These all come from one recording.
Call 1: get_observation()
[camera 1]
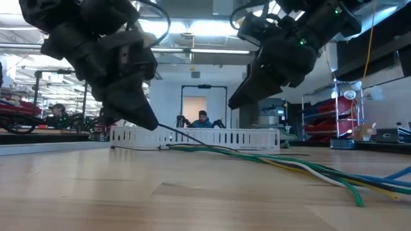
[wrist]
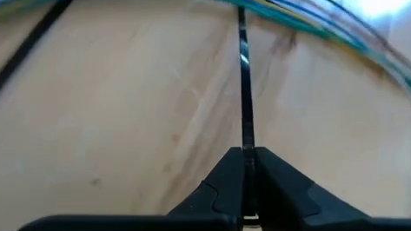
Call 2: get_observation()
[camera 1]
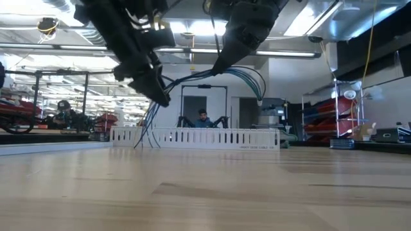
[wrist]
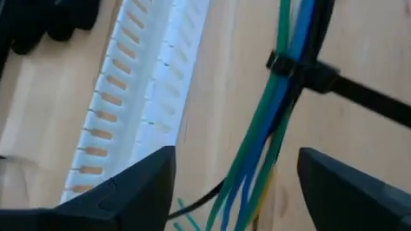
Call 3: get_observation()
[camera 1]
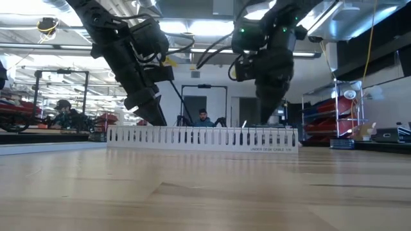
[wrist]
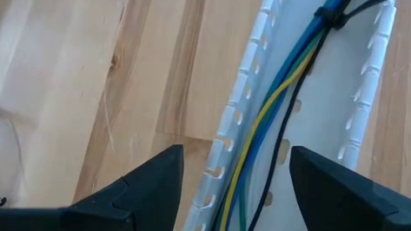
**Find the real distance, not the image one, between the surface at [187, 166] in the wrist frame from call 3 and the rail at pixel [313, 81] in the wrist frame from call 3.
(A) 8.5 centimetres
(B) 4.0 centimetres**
A

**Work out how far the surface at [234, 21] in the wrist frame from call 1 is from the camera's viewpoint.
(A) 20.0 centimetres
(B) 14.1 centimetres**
A

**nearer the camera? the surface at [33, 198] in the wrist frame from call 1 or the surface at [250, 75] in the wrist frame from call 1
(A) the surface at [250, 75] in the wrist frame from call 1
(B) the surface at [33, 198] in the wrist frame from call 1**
B

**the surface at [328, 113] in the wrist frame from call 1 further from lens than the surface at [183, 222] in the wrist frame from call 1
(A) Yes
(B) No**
A

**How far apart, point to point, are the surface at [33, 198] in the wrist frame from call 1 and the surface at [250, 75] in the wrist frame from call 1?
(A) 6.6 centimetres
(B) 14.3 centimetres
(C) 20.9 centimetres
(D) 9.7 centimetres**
B

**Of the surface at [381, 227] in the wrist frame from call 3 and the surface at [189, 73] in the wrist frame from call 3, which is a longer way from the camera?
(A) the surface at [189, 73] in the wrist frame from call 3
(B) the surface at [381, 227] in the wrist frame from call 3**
A

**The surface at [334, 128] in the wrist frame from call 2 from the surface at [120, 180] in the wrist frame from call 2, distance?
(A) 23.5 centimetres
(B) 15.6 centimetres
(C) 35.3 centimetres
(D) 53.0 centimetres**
B

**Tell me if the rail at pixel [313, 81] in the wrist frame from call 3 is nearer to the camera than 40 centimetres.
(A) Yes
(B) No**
A

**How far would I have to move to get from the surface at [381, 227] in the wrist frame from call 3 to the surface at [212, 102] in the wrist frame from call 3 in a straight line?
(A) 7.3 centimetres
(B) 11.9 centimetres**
B

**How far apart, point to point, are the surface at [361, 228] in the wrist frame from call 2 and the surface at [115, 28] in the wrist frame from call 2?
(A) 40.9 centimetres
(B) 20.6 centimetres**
B

